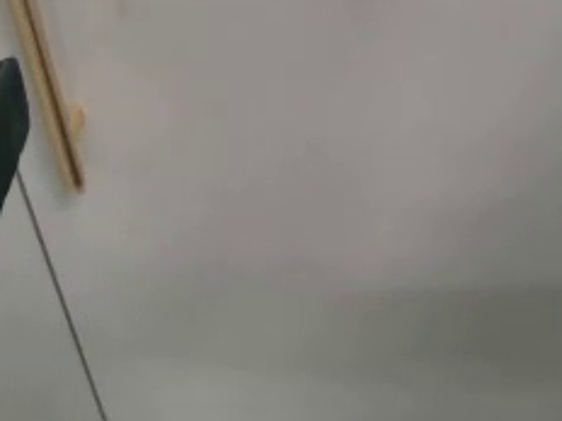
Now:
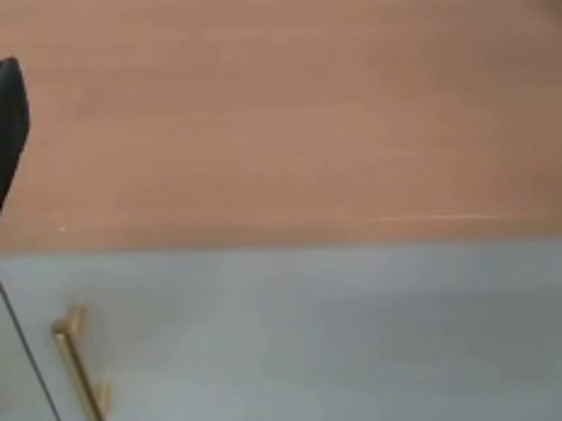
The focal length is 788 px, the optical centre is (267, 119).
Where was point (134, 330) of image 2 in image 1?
out of view
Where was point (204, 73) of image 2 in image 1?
out of view
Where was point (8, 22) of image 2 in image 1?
out of view
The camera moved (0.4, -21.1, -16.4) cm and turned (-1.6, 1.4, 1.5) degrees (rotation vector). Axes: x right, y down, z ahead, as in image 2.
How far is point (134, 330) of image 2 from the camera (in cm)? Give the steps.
Same point in image 1: out of view, so can't triangulate
Depth by eye ~ 47.7 cm
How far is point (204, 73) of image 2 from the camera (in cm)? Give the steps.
Same point in image 1: out of view, so can't triangulate
Depth by eye ~ 47.5 cm
